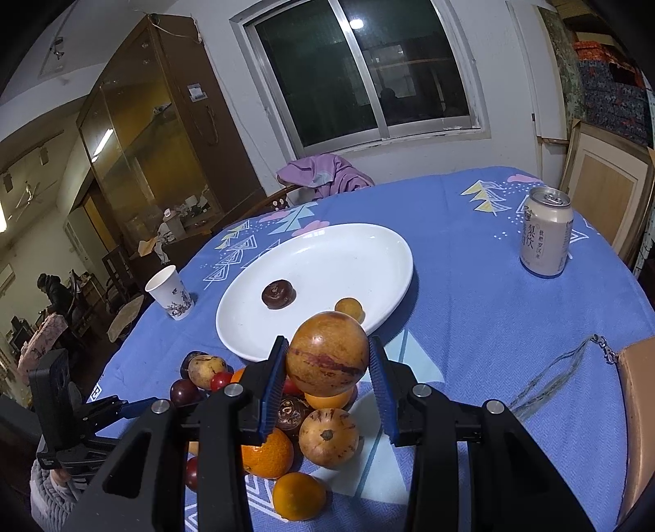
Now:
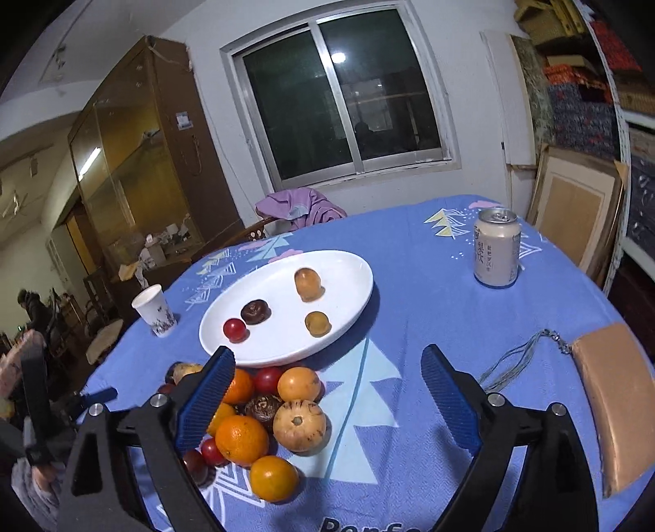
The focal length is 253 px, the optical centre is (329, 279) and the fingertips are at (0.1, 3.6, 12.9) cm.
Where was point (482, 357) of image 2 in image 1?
[531, 361]
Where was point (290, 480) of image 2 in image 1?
[317, 503]
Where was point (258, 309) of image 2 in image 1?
[281, 292]
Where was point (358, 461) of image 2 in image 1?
[393, 480]
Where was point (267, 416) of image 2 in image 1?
[292, 423]
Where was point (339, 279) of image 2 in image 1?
[373, 259]
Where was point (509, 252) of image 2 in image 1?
[561, 239]
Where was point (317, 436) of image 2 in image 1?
[348, 452]
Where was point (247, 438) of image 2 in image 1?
[269, 454]
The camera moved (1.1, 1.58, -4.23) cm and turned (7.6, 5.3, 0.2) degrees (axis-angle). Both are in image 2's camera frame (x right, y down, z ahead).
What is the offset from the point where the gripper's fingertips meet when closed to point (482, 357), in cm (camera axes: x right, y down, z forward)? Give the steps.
Match in image 1: (531, 361)
Lens distortion: too large to triangulate
Estimated depth ≈ 20.4 cm
Right of the camera ≈ 14.9 cm
Down from the camera ≈ 7.6 cm
From the fingertips = (right, down, depth) - fingertips = (14.9, 7.6, 20.4) - (0.1, 3.6, 12.9) = (14.8, 4.0, 7.5) cm
If I closed now, would that point be between the fingertips? no
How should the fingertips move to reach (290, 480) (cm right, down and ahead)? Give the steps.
Match in image 1: (317, 503)
Lens distortion: too large to triangulate
Estimated depth ≈ 13.6 cm
Right of the camera ≈ -2.8 cm
Down from the camera ≈ 14.4 cm
From the fingertips = (right, down, depth) - fingertips = (-2.8, 14.4, 13.6) - (0.1, 3.6, 12.9) = (-2.9, 10.8, 0.7) cm
If I closed now, would that point be between the fingertips? no
